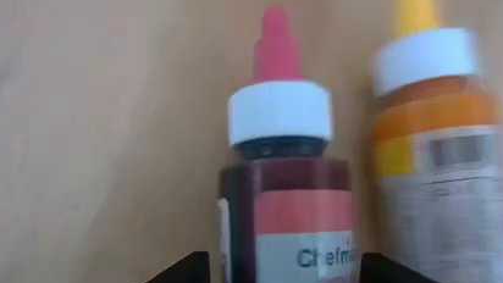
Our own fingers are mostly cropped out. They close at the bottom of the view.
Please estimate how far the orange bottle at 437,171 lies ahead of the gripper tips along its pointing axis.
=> 0.3 in
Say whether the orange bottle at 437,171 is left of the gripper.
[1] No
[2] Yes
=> [1]
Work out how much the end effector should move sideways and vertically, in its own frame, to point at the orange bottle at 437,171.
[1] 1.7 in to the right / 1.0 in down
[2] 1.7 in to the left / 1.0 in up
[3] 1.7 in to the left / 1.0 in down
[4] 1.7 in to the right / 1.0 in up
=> [4]
